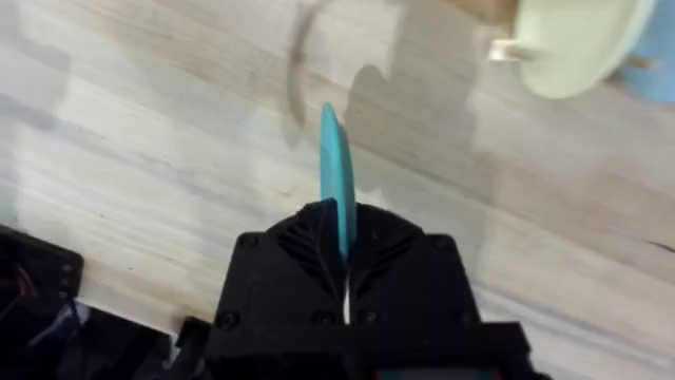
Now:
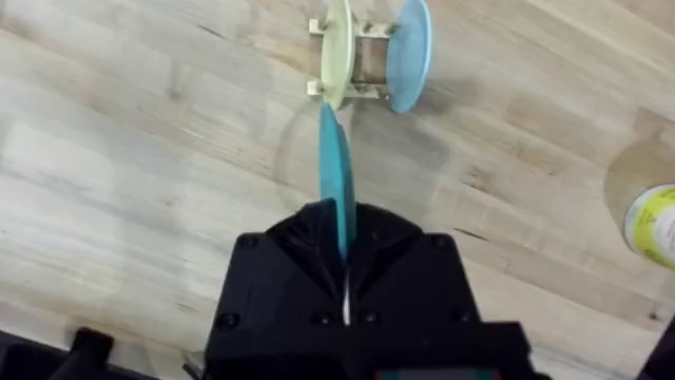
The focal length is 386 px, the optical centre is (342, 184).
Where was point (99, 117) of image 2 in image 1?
[201, 85]
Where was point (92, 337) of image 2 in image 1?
[198, 326]
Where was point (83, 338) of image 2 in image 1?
[190, 327]
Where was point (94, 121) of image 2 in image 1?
[194, 91]
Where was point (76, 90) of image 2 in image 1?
[171, 49]
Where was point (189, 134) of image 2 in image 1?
[314, 110]
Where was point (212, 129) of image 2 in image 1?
[344, 103]
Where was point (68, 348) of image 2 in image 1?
[176, 334]
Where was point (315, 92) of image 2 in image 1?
[501, 55]
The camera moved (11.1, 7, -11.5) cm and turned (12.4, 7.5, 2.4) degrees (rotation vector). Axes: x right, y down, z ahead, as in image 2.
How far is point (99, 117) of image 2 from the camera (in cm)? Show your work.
Same point in image 1: (201, 85)
Lens distortion: small
Corrected for the turn = (201, 85) rotated by (-12.4, -7.5, -2.4) degrees = (143, 175)
Shift in y = 175 − 117 = 58 px
Pixels from centre = 175 − 184 = -9 px
Depth = (focal length × move down − pixels from centre × move ahead) / shift = (386 × 7 − (-9) × (-11.5)) / 58 = (2702 − 103.5) / 58 = 2598.5 / 58 = 44.8 cm
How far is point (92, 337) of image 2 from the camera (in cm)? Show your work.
Same point in image 1: (198, 326)
Lens distortion: small
Corrected for the turn = (198, 326) rotated by (-12.4, -7.5, -2.4) degrees = (124, 453)
Shift in y = 453 − 337 = 116 px
Pixels from centre = 453 − 184 = 269 px
Depth = (focal length × move down − pixels from centre × move ahead) / shift = (386 × 7 − 269 × (-11.5)) / 116 = (2702 − (-3093.5)) / 116 = 5795.5 / 116 = 50.0 cm
